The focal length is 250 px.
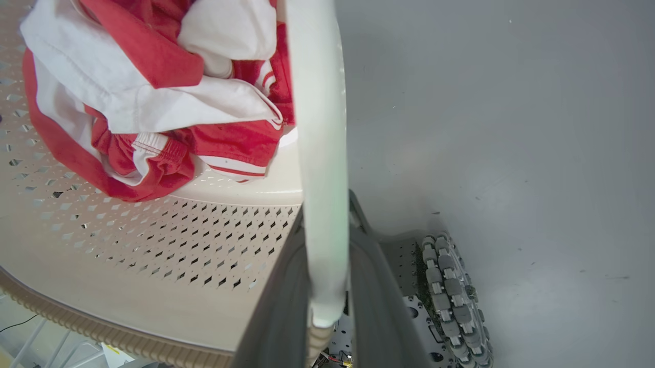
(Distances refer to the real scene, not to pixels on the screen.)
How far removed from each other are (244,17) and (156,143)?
0.120m

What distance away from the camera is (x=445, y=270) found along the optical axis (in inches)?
12.75

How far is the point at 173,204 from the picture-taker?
0.257 metres

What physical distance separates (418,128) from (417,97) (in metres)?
0.048

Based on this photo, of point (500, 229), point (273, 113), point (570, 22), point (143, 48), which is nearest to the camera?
point (143, 48)

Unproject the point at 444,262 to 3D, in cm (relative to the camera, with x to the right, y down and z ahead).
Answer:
(15.8, 10.7, 33.0)

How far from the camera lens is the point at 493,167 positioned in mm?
393

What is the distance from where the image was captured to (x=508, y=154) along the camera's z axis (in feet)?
1.249

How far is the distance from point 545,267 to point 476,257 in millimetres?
109

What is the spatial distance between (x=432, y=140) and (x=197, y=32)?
362mm

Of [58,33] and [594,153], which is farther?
[594,153]

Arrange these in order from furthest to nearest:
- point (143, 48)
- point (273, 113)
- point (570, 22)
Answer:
point (570, 22) → point (273, 113) → point (143, 48)

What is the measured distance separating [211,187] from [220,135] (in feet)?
0.222

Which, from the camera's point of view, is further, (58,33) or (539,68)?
(539,68)

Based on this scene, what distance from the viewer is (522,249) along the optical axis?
0.420 metres

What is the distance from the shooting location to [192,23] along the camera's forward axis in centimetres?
15.3

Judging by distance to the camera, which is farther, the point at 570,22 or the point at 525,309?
the point at 525,309

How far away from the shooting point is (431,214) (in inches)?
17.94

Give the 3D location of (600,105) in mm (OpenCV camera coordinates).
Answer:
(381, -105, 326)

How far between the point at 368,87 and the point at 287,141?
232 millimetres

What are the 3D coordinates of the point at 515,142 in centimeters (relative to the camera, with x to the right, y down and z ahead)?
(28.8, -5.9, 37.3)

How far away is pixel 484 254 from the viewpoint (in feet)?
1.464

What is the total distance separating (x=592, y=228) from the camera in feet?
1.223
